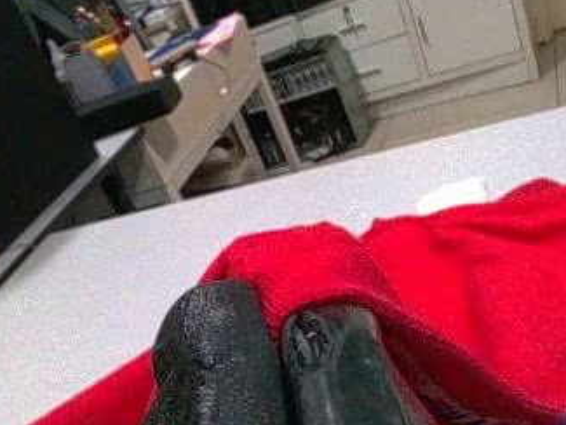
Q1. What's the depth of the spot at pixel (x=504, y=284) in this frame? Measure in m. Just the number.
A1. 0.288

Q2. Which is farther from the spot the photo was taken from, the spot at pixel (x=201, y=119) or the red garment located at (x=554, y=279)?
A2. spot at pixel (x=201, y=119)

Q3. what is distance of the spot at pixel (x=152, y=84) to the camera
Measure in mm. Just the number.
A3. 1059

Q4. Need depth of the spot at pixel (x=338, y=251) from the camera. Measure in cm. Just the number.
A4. 9.5

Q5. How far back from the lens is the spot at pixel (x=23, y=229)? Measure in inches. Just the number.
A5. 33.2

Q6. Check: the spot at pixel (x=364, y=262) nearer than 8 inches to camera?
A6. yes

